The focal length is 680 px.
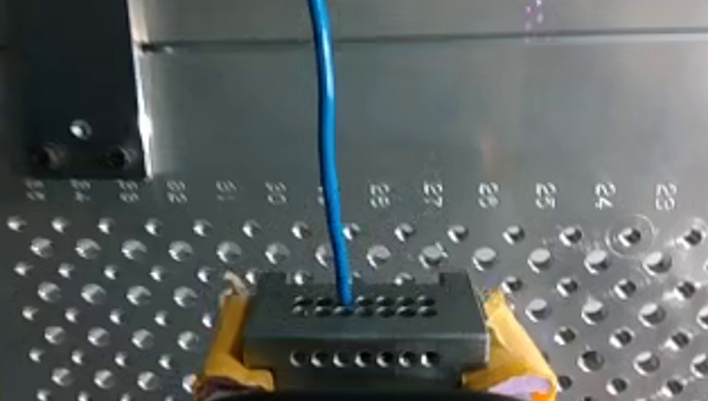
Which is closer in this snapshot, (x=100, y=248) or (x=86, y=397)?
(x=100, y=248)

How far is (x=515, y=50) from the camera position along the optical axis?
234 millimetres

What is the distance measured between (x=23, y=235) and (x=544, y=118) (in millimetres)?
212

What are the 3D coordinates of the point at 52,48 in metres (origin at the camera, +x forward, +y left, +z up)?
(0.256, 0.112, 0.057)

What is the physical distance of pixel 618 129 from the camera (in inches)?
9.25

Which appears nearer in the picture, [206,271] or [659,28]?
[659,28]

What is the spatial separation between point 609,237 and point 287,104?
126 millimetres

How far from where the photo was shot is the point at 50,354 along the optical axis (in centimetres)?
29.4

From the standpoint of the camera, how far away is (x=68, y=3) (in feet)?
0.821

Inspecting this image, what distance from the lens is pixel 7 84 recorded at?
0.265 meters

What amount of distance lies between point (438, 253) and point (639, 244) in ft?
0.234

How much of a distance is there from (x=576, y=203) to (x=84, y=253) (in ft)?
0.641

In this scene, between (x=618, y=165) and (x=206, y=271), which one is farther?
(x=206, y=271)

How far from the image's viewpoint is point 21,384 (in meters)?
0.300

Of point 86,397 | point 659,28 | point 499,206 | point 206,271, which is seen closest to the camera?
point 659,28

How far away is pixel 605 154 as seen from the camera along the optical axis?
238 mm

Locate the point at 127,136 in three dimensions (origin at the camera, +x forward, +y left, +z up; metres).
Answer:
(0.258, 0.086, 0.024)

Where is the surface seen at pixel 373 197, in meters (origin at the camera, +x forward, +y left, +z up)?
(0.254, -0.007, 0.001)

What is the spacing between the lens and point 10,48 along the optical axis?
0.260 metres

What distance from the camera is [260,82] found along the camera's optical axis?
250 millimetres

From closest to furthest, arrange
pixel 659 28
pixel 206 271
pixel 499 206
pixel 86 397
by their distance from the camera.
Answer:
1. pixel 659 28
2. pixel 499 206
3. pixel 206 271
4. pixel 86 397

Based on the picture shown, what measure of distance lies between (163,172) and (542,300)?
0.505 ft

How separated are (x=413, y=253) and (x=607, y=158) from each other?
0.077 m
